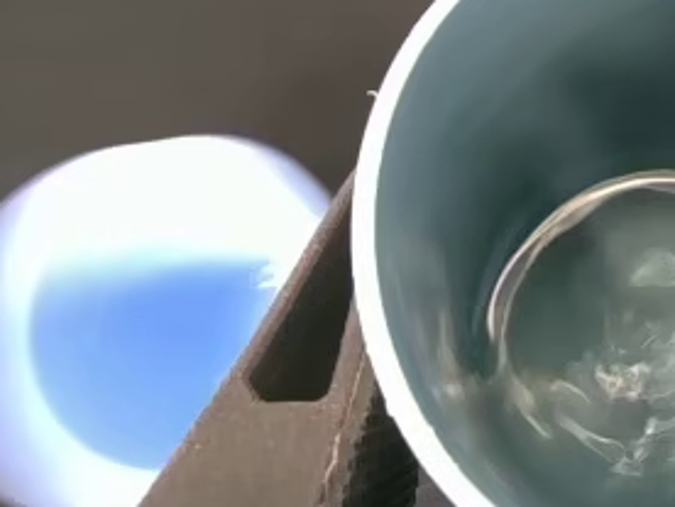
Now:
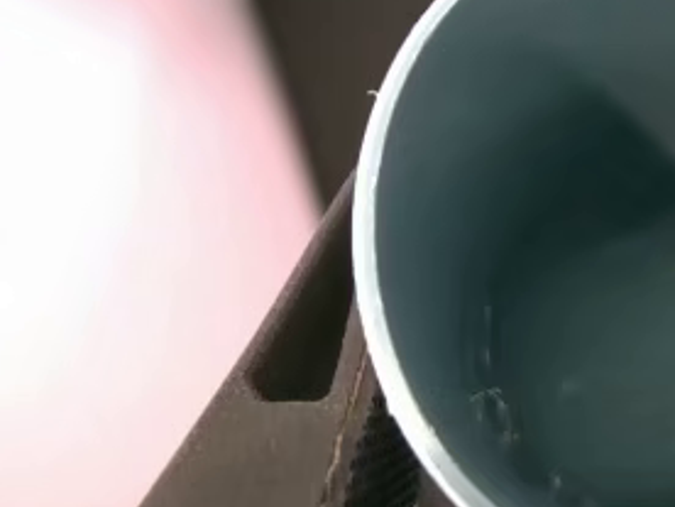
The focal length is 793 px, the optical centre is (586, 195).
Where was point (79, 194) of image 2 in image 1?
out of view
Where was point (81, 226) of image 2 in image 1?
out of view
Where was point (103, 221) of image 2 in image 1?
out of view
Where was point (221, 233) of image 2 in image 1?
out of view
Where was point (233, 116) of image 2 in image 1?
out of view
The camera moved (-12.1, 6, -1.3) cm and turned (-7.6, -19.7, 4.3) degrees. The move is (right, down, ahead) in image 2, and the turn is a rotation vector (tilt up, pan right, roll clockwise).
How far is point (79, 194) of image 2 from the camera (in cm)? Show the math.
Match in image 1: out of view, so can't triangulate
Estimated depth ≈ 33.0 cm
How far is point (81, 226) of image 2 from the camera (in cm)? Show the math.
Match in image 1: out of view, so can't triangulate
Estimated depth ≈ 32.4 cm
